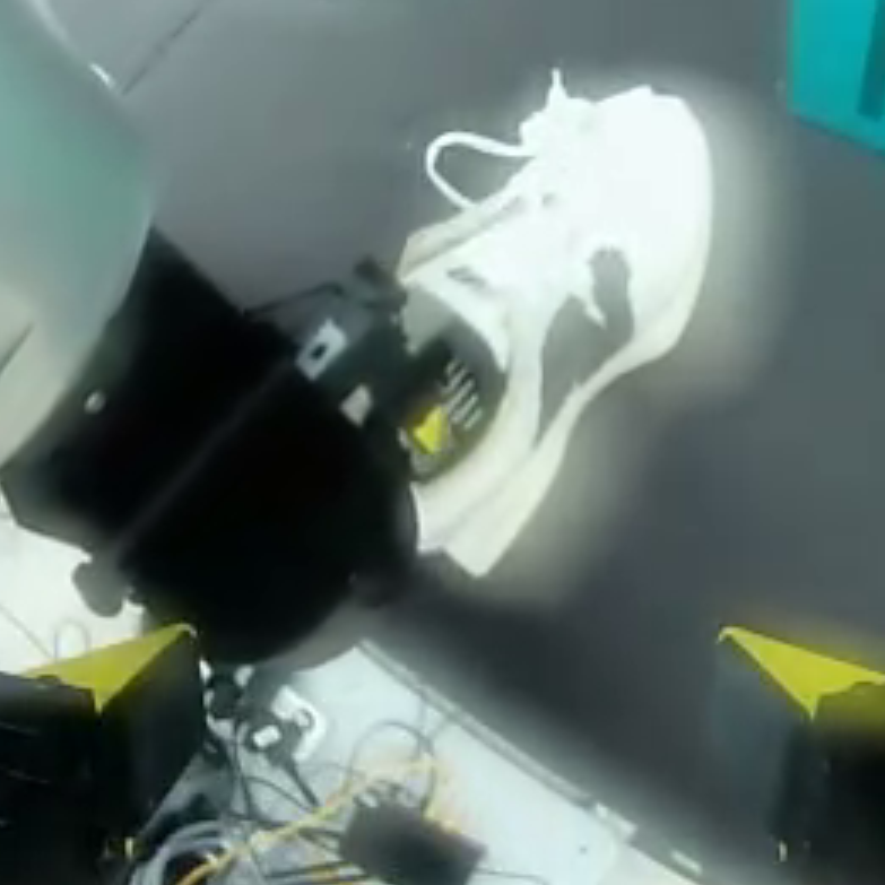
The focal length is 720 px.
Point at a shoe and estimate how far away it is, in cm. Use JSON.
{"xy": [574, 293], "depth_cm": 29.1}
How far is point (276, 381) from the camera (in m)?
0.161
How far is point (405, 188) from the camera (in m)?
0.462
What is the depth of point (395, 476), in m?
0.168
